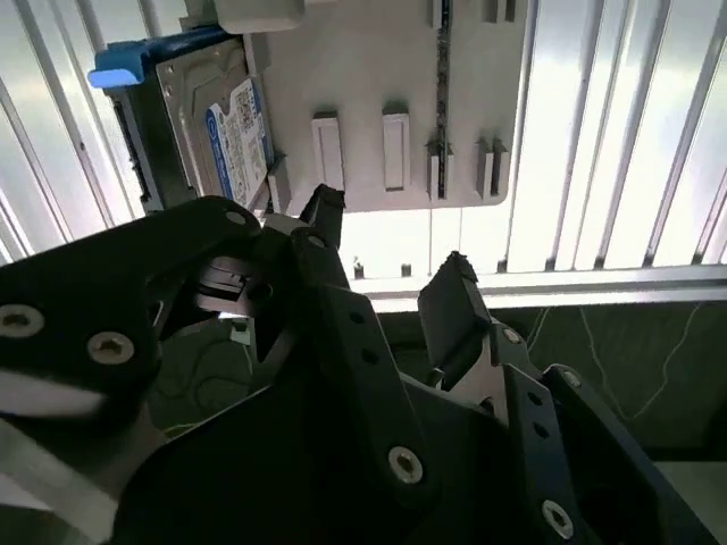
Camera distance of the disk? About 206 mm.
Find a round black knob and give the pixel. This image doesn't seem to have a round black knob in it.
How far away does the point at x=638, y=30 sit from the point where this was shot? About 281 mm.
